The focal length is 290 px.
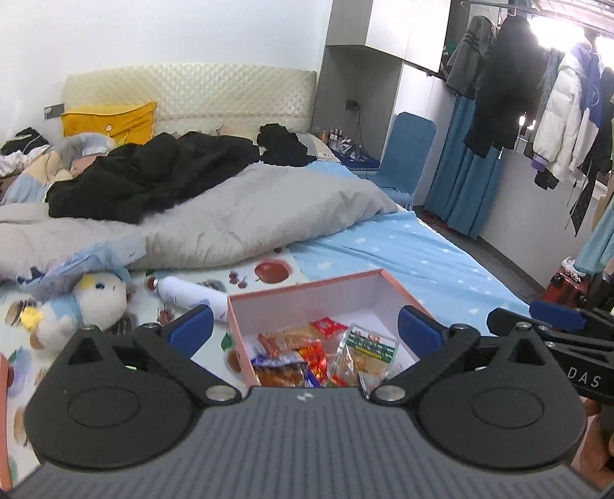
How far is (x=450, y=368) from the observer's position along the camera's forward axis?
69 mm

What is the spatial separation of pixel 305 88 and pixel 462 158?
1.429 meters

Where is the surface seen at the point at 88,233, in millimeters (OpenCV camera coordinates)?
(-566, -22, 587)

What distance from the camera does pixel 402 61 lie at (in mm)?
1635

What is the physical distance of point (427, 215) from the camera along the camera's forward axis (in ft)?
8.336

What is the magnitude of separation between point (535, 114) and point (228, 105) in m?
1.899

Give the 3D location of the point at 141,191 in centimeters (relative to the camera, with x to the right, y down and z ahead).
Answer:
(-48.1, -14.4, 72.8)

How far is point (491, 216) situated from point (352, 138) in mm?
1389

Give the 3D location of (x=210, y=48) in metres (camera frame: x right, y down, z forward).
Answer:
(-0.647, -1.287, 1.530)

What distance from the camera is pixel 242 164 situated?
0.972 meters

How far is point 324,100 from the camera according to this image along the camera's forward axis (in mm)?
2036

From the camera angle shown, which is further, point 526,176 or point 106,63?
point 526,176

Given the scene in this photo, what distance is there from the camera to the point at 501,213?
204.1 cm

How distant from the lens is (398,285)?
564mm

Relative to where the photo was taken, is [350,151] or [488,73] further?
[350,151]

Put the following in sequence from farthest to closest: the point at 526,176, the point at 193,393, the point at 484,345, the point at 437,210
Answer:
1. the point at 437,210
2. the point at 526,176
3. the point at 484,345
4. the point at 193,393

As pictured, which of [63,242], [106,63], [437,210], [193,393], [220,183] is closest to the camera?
[193,393]

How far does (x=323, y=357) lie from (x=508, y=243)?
2.292 meters

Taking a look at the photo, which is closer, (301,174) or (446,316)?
(446,316)

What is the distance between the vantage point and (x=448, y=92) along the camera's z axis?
6.379ft

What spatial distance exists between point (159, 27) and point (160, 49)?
0.169 metres

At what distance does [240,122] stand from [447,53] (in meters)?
1.725

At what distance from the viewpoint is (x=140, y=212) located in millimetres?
671
